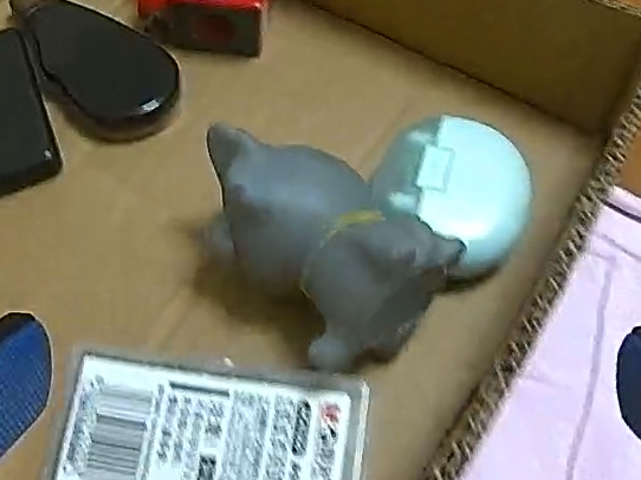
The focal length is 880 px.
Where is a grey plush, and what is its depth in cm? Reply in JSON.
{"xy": [284, 228], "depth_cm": 23.6}
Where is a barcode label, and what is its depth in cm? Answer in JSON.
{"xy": [186, 452], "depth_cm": 22.3}
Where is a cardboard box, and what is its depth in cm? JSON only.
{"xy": [396, 20], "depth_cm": 33.7}
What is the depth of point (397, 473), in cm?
23.1
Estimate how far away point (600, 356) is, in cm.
27.8
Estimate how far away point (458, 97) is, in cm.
33.0
